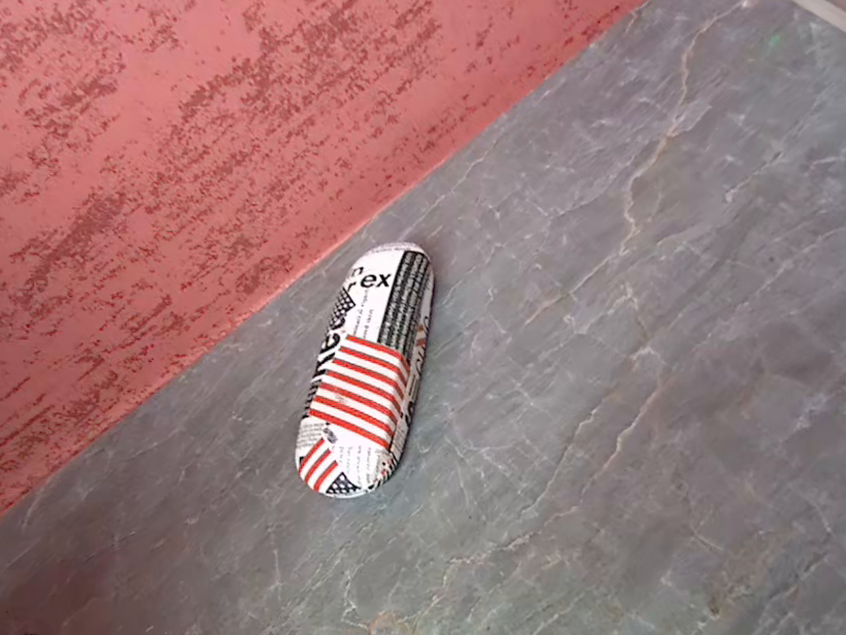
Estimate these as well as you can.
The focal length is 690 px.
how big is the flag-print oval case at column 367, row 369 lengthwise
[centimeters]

About 15.3 cm.

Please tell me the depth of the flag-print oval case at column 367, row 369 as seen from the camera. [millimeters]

About 397 mm.

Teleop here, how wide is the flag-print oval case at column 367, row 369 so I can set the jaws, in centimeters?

About 6.2 cm.

